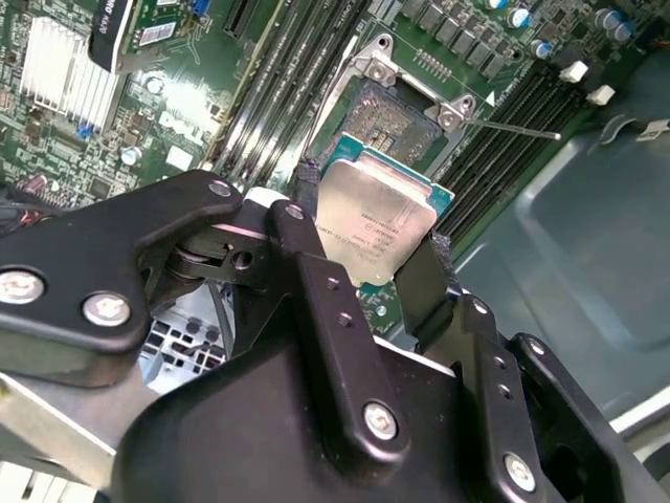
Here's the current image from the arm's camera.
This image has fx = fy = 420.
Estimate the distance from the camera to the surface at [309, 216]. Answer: 114 millimetres
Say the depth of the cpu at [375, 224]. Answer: 144 millimetres
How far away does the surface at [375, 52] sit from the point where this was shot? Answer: 212 millimetres
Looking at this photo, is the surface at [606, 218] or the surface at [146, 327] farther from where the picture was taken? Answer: the surface at [606, 218]
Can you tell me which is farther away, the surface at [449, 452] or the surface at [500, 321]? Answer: the surface at [500, 321]
